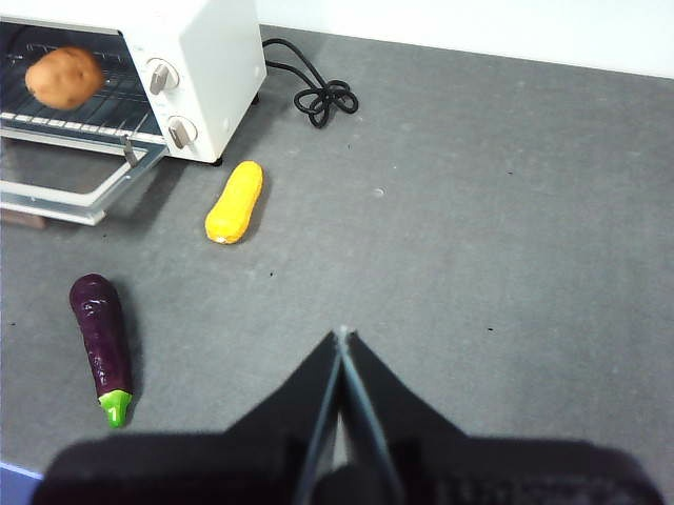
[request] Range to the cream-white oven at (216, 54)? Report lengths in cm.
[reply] Looks like 56 cm.
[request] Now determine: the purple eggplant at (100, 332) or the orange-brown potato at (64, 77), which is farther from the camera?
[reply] I think the orange-brown potato.
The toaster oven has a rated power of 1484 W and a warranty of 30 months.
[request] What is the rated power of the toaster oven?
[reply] The toaster oven's rated power is 1484 W.
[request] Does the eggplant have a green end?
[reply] Yes, it does.
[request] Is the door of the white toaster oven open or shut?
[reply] The toaster oven's door is open.
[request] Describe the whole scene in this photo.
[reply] A white toaster oven with a brown potato inside stands at the upper left of a grey surface, with its black cord bundled behind it. A yellow squash-like item and a purple eggplant lie on the surface nearby. A dark gripper reaches in from the bottom edge.
